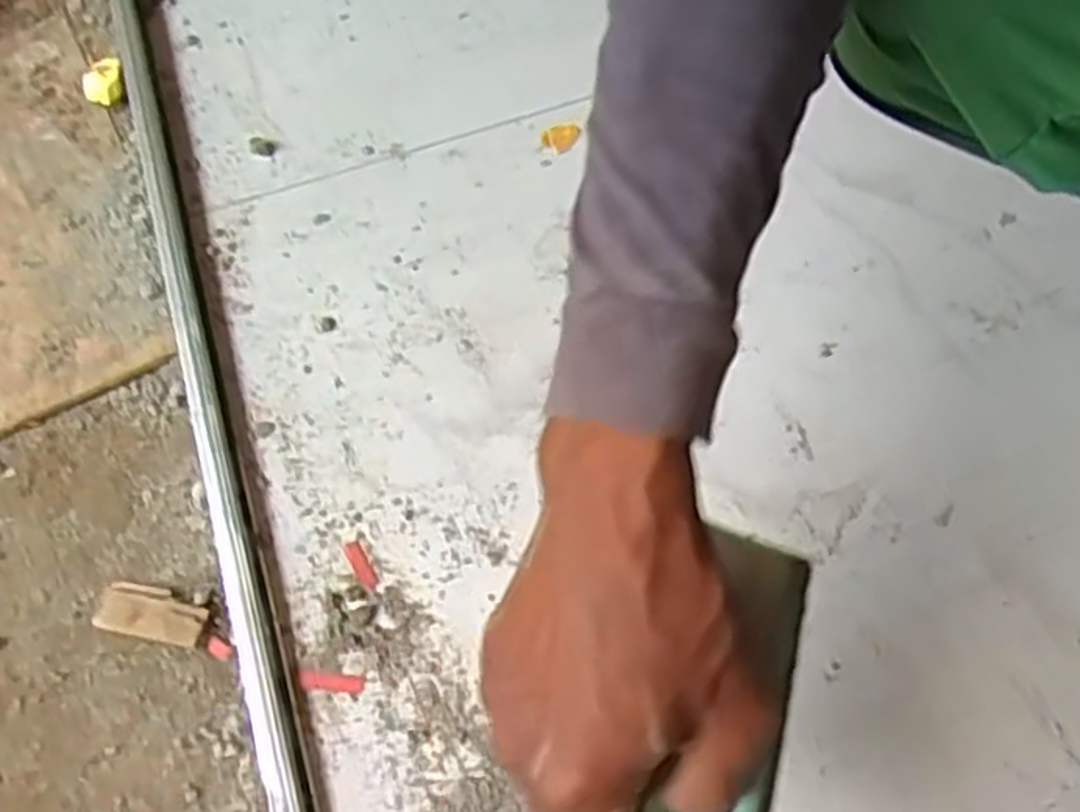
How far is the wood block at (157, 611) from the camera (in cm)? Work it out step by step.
Endpoints: (98, 600), (207, 625)
Physical size ≈ 7.2 cm
Size in the image = √((207 - 98)² + (625 - 600)²) = 112 px
Focal length ≈ 950 px
Depth = focal length · physical size / size in the image = 950 · 7.2 / 112 = 61.1 cm
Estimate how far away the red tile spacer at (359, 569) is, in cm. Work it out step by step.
Endpoints: (348, 542), (374, 591)
Physical size ≈ 3.2 cm
Size in the image = √((374 - 348)² + (591 - 542)²) = 55 px
Depth = focal length · physical size / size in the image = 950 · 3.2 / 55 = 55.3 cm
